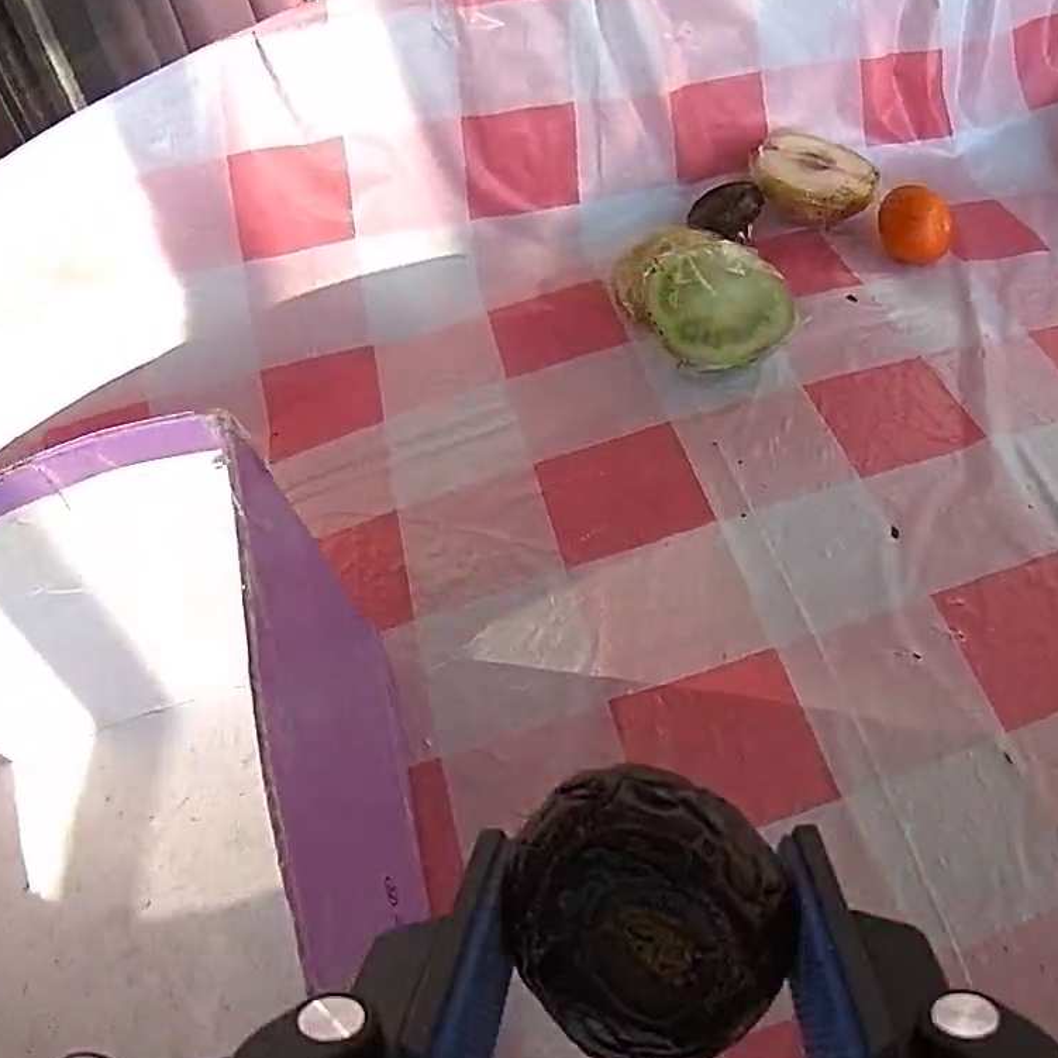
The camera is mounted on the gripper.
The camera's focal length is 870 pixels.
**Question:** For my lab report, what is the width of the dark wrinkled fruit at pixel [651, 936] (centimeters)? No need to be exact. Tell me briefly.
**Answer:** About 4 centimeters.

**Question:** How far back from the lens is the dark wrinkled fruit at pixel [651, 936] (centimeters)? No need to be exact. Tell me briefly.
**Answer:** 10 centimeters or so.

